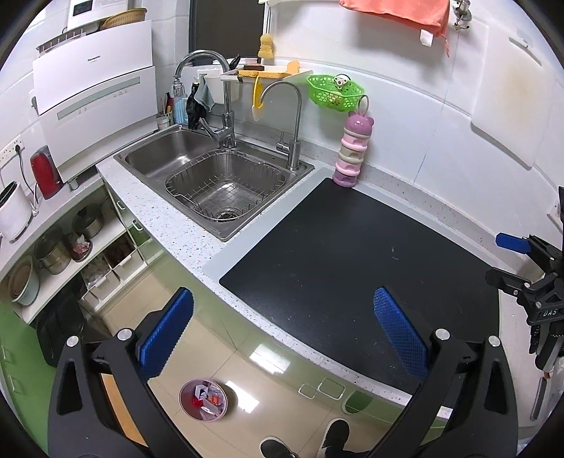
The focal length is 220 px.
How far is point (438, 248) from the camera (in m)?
0.469
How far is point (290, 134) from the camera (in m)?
0.720
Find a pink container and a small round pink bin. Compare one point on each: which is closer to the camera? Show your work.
Pink container: pixel (343, 180), depth ≈ 60.5 cm
Small round pink bin: pixel (187, 393), depth ≈ 69.5 cm
Compare the depths: 60.5 < 69.5
Answer: pink container
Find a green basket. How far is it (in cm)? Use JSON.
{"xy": [326, 94], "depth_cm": 47.7}
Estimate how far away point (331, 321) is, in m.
0.336
